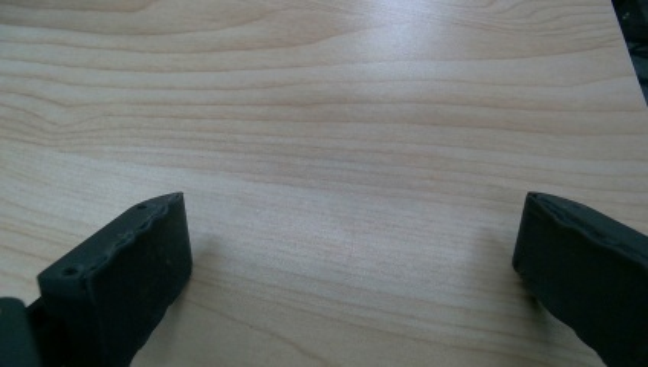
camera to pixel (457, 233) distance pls Approx. 10.1 cm
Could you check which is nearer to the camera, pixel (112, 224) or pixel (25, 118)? Pixel (112, 224)
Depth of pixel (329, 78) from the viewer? Approx. 12.9 cm
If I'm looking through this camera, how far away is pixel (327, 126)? Approx. 11.9 cm
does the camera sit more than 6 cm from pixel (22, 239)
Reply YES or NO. YES
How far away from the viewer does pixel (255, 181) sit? Approx. 10.9 cm
